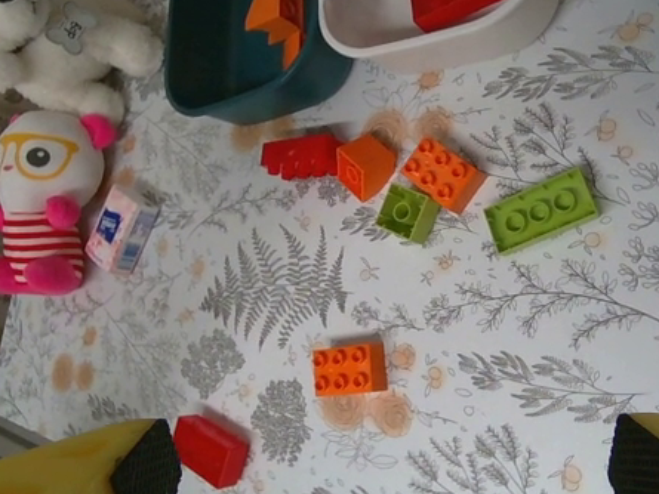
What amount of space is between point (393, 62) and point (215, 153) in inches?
8.55

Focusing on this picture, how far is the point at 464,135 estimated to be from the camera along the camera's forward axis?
1.269 feet

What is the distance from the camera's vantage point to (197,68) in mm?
516

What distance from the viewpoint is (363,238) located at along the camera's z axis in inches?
16.77

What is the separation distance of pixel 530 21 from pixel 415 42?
72 millimetres

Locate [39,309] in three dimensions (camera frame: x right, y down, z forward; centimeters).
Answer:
(-32.4, 7.0, 68.4)

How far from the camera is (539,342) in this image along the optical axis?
0.34 metres

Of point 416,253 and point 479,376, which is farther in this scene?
point 416,253

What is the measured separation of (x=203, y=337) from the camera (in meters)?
0.51

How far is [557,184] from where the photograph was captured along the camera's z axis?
33.3cm

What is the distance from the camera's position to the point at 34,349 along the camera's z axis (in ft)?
2.22

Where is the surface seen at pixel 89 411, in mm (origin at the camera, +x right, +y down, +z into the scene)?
(-233, 161, 596)

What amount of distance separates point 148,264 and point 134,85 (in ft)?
0.68

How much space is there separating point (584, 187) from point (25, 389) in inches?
24.57

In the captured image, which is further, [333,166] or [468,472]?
[333,166]

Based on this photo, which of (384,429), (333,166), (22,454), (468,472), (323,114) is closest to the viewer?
(22,454)

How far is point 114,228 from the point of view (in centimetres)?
57.0

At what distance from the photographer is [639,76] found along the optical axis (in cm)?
32.1

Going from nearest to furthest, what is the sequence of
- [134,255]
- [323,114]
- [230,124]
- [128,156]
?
[323,114] < [230,124] < [134,255] < [128,156]

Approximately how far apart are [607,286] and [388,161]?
0.17 metres

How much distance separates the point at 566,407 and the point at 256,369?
24.2 cm

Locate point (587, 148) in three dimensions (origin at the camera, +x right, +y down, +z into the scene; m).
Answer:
(0.156, -0.060, 0.334)

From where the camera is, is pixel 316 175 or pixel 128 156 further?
pixel 128 156
